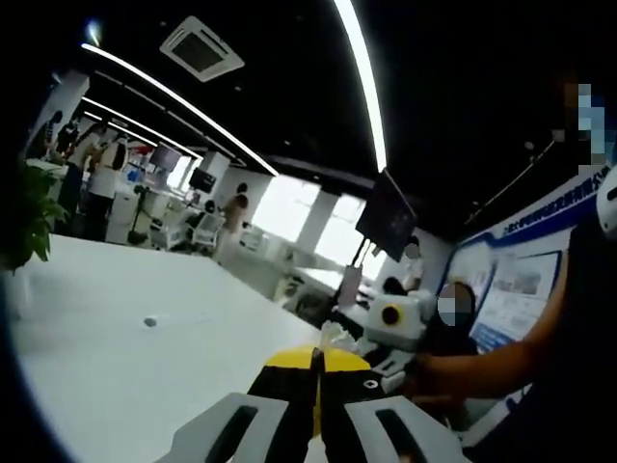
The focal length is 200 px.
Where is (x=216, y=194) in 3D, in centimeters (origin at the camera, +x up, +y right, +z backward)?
(182.5, -329.3, -581.7)

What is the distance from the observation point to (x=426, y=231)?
160.57 inches

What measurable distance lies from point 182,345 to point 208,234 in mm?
2881

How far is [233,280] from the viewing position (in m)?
1.073

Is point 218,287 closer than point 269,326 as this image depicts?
No

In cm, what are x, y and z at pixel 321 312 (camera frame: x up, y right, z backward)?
(-71.5, 3.2, -233.4)

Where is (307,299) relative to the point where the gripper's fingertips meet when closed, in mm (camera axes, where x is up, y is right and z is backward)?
(-525, -137, -2264)

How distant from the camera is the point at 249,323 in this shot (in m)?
0.708

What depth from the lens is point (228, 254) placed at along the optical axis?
130.0cm

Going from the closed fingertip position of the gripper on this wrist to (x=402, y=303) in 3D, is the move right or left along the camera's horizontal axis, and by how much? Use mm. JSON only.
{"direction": "right", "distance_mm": 101}

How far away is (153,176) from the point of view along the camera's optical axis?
2191 millimetres

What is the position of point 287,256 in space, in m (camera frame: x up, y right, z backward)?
(-0.110, -0.679, -4.448)

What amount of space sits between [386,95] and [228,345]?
2.366 metres

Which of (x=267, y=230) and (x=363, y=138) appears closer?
(x=363, y=138)

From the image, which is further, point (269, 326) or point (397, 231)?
point (397, 231)

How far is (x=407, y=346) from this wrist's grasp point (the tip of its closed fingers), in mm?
155

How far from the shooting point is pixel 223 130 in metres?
3.288

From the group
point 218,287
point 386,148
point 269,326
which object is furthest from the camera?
point 386,148

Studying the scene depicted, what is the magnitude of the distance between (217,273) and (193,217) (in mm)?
2405

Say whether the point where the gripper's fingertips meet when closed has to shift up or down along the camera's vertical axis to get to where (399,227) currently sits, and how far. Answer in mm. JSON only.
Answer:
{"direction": "up", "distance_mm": 195}

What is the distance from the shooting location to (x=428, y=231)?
13.327 feet

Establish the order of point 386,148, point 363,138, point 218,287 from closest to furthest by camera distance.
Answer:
point 218,287 < point 386,148 < point 363,138

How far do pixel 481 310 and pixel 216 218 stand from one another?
3832 mm

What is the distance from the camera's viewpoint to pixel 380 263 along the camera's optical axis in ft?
13.985

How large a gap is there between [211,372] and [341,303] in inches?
31.33

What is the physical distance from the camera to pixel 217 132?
4.058m

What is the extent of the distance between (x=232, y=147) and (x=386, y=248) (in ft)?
18.081
